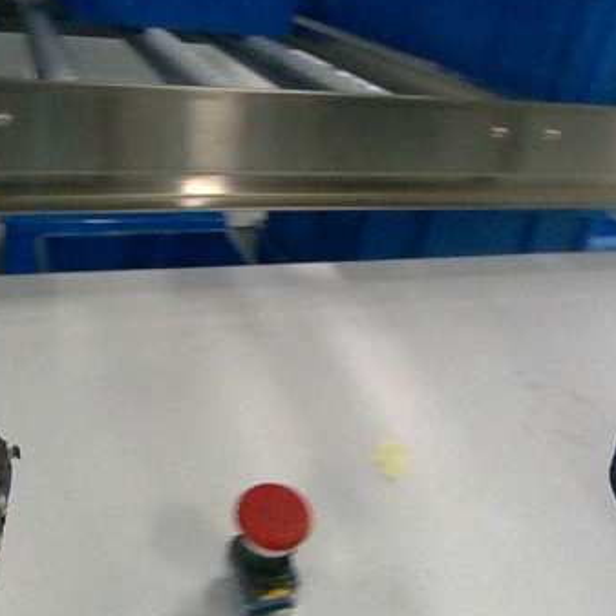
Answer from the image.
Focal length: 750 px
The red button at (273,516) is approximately 3.5cm in width.
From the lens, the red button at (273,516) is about 35.8cm away.
